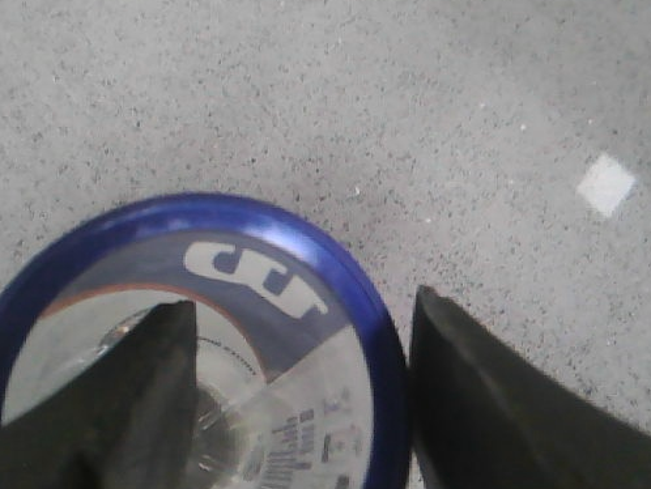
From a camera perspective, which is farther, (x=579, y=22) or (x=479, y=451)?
(x=579, y=22)

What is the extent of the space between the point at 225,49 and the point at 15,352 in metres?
0.290

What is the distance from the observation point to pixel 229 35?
378 mm

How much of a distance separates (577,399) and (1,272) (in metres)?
0.293

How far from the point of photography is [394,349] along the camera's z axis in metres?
0.125

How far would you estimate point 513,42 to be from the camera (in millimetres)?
424

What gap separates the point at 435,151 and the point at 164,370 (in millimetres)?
309

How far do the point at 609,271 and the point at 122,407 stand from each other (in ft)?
1.174

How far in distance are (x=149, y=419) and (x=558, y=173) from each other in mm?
356

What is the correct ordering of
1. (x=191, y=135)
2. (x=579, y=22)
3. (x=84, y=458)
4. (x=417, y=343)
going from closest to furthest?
(x=84, y=458), (x=417, y=343), (x=191, y=135), (x=579, y=22)

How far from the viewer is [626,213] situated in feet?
1.316

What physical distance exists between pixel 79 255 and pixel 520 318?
11.39 inches

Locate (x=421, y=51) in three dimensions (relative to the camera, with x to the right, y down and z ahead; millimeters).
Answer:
(62, -124, 406)

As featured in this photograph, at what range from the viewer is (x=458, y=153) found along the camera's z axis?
0.388 meters

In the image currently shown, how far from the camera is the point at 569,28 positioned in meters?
0.439

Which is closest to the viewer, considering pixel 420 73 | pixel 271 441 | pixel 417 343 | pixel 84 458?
pixel 84 458

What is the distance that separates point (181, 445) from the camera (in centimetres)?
11.4

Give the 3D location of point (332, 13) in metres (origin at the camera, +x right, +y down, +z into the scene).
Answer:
(0.005, -0.147, 0.400)

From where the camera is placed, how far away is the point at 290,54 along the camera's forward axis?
0.384m

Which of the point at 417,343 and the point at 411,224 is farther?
the point at 411,224

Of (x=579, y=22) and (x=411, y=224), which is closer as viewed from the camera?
(x=411, y=224)

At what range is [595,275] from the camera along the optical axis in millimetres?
383

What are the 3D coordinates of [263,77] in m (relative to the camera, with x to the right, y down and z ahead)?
(-0.037, -0.099, 0.375)
